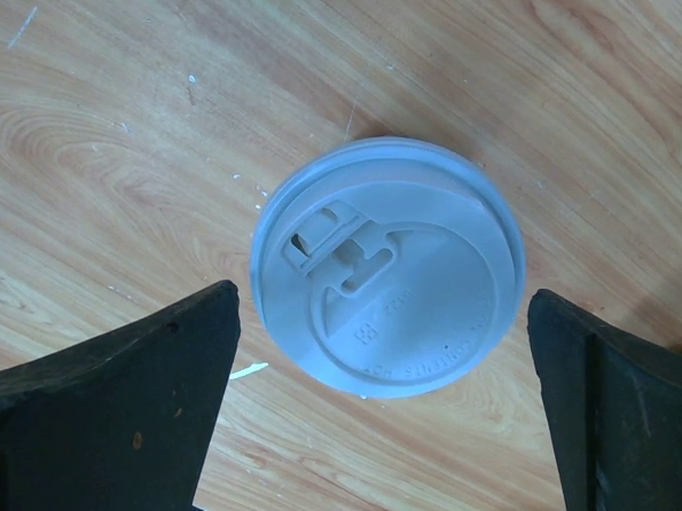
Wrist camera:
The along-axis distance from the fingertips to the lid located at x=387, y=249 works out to 0.3 inches.
